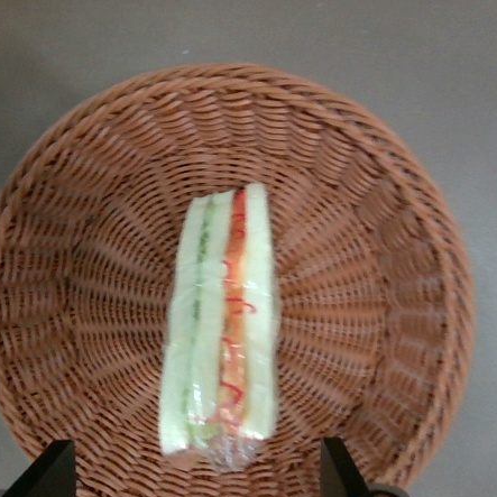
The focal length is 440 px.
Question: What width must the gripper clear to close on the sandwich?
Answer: To grasp the sandwich, the gripper must open about 5 centimetres.

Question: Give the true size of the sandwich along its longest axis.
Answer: A ruler laid along the sandwich would read about 15 centimetres.

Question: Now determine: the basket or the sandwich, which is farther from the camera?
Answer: Checking the basket against the sandwich, the farther from the camera turns out to be the basket.

